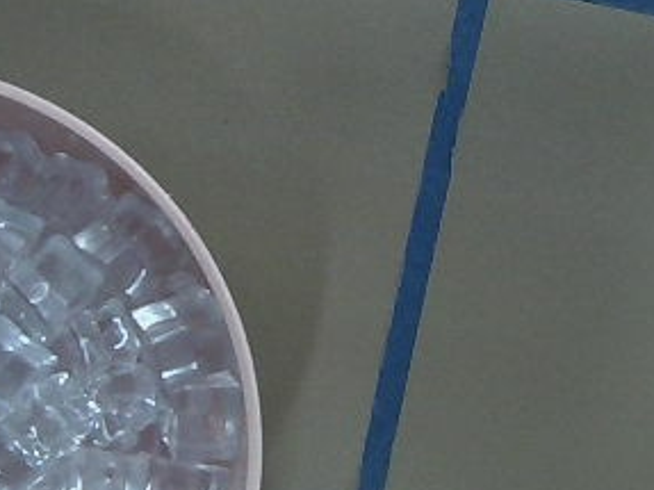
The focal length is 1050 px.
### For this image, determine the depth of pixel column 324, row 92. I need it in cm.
It's roughly 36.8 centimeters from the lens.

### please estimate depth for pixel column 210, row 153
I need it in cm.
That's 37.1 centimeters.

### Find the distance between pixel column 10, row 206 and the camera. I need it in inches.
The depth is 12.6 inches.

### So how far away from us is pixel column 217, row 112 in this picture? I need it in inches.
Pixel column 217, row 112 sits about 14.6 inches away.

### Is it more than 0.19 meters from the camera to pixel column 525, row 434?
yes

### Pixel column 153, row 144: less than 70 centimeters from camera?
yes

